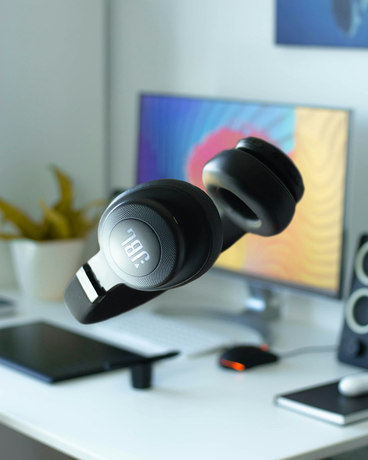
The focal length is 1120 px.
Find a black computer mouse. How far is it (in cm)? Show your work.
Position in the image: (246, 357)
Edges: (220, 360), (278, 356)
Size in the image = sqrt((278 - 220)**2 + (360 - 356)**2) = 58 px
True size ~ 9.0 cm
Distance = focal length * true size / size in the image = 1120 * 9.0 / 58 = 173.8 cm
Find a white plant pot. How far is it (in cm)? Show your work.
Position in the image: (47, 265)
Edges: (16, 275), (84, 252)
Size in the image = sqrt((84 - 16)**2 + (275 - 252)**2) = 72 px
True size ~ 13.8 cm
Distance = focal length * true size / size in the image = 1120 * 13.8 / 72 = 214.7 cm
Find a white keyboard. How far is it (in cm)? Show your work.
Position in the image: (158, 333)
Edges: (93, 326), (231, 343)
Size in the image = sqrt((231 - 93)**2 + (343 - 326)**2) = 139 px
True size ~ 23.4 cm
Distance = focal length * true size / size in the image = 1120 * 23.4 / 139 = 188.5 cm
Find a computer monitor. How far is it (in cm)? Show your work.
Position in the image: (299, 140)
Edges: (144, 94), (341, 250)
Size in the image = sqrt((341 - 144)**2 + (250 - 94)**2) = 251 px
True size ~ 42.3 cm
Distance = focal length * true size / size in the image = 1120 * 42.3 / 251 = 188.7 cm
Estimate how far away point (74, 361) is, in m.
1.719
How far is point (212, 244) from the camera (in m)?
1.117
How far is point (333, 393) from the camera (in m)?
1.601
